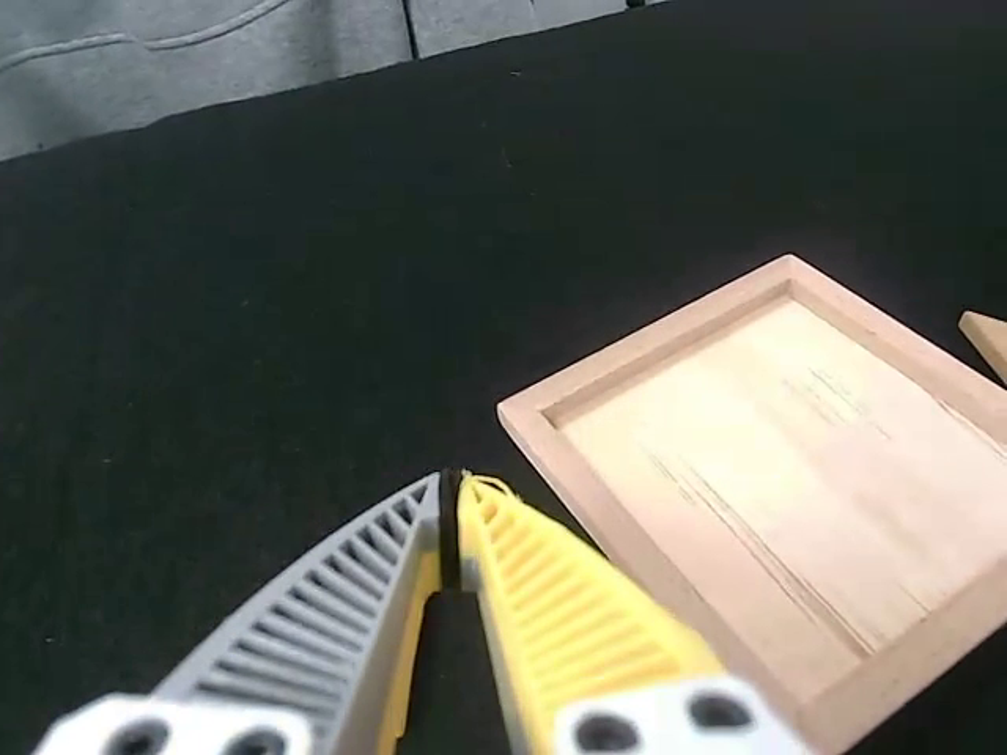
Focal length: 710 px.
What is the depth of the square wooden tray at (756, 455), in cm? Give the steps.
Physical size ≈ 12.0 cm
Edges: (675, 312), (958, 659)
Size in pixels = sqrt((958 - 675)^2 + (659 - 312)^2) = 448 px
Distance from the camera = focal length * physical size / size in pixels = 710 * 12.0 / 448 = 19.0 cm
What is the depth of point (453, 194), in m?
0.298
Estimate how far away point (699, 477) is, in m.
0.203
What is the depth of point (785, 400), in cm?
21.4
